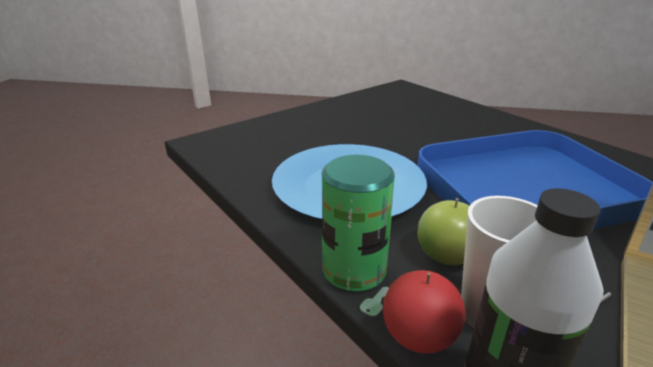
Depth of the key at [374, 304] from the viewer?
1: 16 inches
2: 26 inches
1
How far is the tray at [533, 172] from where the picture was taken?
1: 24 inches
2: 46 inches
1
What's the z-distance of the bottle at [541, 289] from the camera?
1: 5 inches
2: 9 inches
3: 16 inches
2
